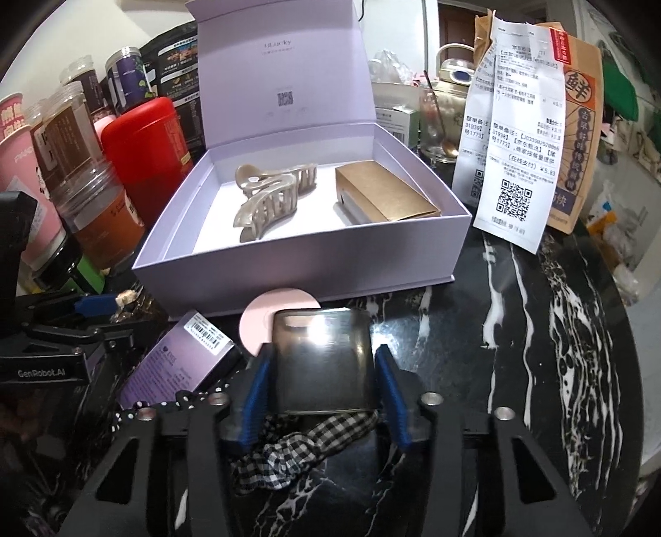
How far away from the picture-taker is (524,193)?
169mm

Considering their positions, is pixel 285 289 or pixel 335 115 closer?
pixel 285 289

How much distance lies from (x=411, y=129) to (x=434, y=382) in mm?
321

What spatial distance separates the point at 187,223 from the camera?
0.21 m

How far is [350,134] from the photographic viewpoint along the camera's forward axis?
284mm

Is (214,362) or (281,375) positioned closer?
(281,375)

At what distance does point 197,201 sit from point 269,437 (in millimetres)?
235

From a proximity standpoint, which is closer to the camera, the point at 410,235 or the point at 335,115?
the point at 410,235

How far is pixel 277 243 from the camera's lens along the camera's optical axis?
0.13m

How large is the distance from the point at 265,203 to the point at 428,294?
0.15m

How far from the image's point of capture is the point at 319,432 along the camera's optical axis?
10.2 centimetres

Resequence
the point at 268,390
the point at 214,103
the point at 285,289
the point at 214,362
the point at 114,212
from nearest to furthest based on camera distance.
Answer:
the point at 268,390 < the point at 214,362 < the point at 285,289 < the point at 114,212 < the point at 214,103

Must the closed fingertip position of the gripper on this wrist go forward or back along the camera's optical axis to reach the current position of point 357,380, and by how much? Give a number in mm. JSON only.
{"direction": "back", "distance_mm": 34}

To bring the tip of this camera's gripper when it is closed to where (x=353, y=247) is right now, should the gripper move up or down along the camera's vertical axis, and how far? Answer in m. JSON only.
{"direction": "up", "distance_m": 0.056}

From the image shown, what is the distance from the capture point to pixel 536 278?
16.6 centimetres

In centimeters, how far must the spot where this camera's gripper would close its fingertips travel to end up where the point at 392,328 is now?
4.9

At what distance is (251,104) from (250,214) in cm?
18.0

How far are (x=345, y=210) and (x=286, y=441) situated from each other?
201 millimetres

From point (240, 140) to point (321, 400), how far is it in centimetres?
30.7

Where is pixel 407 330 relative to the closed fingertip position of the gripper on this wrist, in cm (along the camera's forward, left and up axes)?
(2.4, -5.1, 0.6)

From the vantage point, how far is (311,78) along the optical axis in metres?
0.24

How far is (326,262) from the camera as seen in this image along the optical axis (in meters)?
0.15

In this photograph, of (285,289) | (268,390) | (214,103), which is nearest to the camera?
(268,390)

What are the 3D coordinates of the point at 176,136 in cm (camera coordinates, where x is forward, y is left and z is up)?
(21.9, 17.1, 16.7)

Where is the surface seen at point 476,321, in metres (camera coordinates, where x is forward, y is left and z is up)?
(0.150, -0.103, -0.027)

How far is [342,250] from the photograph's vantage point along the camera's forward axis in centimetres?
14.1

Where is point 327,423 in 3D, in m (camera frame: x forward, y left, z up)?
(0.103, -0.001, -0.065)
